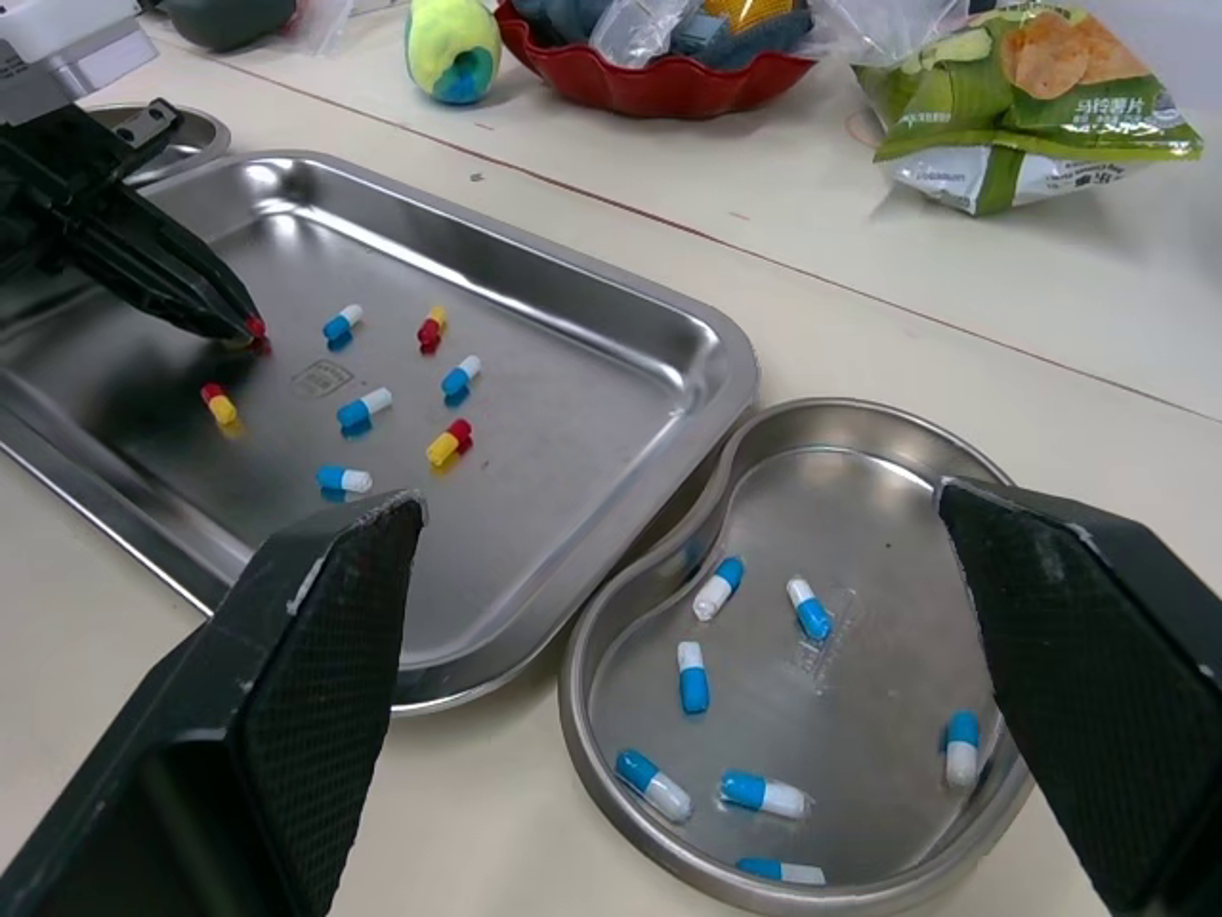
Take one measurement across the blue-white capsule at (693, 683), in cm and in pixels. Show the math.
Physical size ≈ 1.9 cm
Endpoints: (691, 642), (696, 712)
Size in pixels = sqrt((696 - 691)^2 + (712 - 642)^2) = 70 px
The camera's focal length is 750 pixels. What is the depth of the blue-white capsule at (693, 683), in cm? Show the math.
Distance = focal length * physical size / size in pixels = 750 * 1.9 / 70 = 20.4 cm
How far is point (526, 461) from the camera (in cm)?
27.3
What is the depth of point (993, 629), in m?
0.089
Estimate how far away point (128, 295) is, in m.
0.285
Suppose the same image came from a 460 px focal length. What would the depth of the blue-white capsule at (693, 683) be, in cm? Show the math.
Distance = focal length * physical size / size in pixels = 460 * 1.9 / 70 = 12.5 cm
